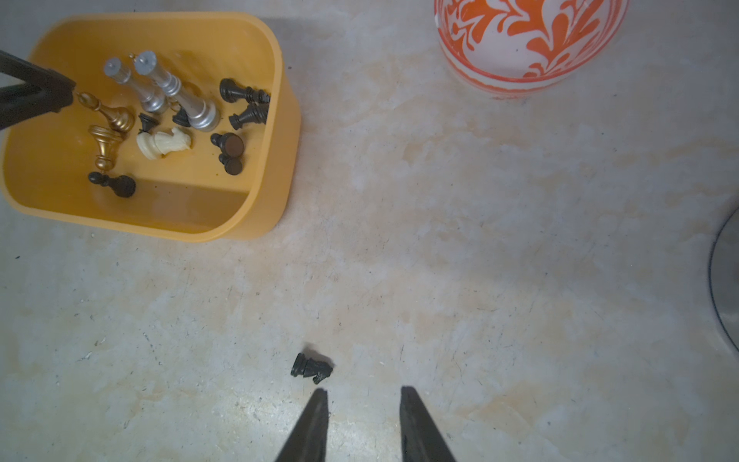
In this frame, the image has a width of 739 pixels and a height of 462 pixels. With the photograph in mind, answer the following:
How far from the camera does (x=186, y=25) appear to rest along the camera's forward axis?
205mm

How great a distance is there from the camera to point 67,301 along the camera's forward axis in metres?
0.268

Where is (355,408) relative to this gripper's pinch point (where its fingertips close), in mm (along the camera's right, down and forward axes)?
(-9, 75, 114)

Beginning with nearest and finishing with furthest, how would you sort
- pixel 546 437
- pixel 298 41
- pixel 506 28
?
pixel 546 437
pixel 506 28
pixel 298 41

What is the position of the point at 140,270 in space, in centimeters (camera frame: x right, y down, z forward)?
(-22.4, 2.6, 25.8)

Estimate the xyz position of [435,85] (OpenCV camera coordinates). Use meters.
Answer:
(0.063, -0.130, 0.231)

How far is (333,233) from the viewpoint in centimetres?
23.0

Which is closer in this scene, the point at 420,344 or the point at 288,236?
the point at 420,344

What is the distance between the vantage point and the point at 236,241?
244mm

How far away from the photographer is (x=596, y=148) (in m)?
0.203

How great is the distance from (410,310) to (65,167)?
34.2 centimetres

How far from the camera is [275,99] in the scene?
0.184m

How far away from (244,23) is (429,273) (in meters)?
0.227

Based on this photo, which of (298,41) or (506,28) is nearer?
(506,28)

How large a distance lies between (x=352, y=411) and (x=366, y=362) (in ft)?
0.124

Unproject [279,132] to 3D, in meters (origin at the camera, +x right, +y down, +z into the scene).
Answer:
(-0.064, -0.077, 0.194)

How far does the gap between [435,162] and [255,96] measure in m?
0.174

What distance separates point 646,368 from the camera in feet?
0.595

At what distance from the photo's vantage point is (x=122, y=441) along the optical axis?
0.785 feet

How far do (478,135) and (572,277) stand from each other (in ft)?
0.418

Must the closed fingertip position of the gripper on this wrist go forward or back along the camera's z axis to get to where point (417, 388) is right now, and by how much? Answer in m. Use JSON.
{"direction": "forward", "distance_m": 0.109}

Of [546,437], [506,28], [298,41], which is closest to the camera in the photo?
[546,437]

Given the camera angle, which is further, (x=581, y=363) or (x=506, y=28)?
(x=506, y=28)

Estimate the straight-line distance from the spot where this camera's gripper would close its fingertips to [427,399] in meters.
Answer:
0.133

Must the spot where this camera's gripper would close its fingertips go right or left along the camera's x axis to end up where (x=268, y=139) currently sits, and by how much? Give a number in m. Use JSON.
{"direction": "left", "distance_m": 0.068}

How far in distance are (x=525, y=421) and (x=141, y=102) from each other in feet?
1.408

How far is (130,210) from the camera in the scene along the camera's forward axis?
0.264m
